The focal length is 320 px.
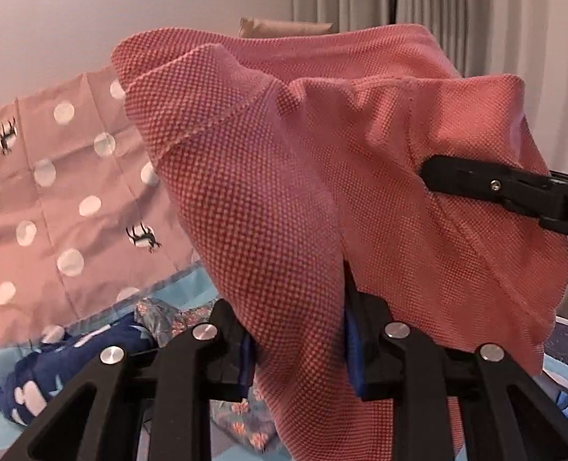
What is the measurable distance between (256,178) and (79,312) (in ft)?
2.100

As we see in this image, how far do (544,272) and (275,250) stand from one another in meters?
0.159

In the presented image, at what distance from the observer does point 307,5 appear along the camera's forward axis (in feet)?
3.723

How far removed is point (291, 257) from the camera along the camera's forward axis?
9.0 centimetres

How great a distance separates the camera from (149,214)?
0.780m

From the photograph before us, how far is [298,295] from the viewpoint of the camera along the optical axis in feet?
0.296

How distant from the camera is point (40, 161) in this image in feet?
2.234

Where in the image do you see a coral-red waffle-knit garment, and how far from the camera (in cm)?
(307, 192), 10.4 cm

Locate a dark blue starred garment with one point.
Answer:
[50, 371]

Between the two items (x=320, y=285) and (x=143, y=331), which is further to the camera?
(x=143, y=331)

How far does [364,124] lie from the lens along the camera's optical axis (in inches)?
5.75

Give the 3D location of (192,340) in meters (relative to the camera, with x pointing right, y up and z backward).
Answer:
(-0.024, -0.030, -0.079)

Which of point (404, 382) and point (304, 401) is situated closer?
point (404, 382)

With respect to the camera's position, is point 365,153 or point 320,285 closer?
point 320,285

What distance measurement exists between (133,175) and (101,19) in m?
0.565

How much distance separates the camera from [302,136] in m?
0.131

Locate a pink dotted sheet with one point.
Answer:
(24, 207)

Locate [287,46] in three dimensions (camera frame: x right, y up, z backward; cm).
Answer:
(0.1, 9.2, -14.1)

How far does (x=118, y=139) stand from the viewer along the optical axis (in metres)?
0.805

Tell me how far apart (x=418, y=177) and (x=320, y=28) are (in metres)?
1.187
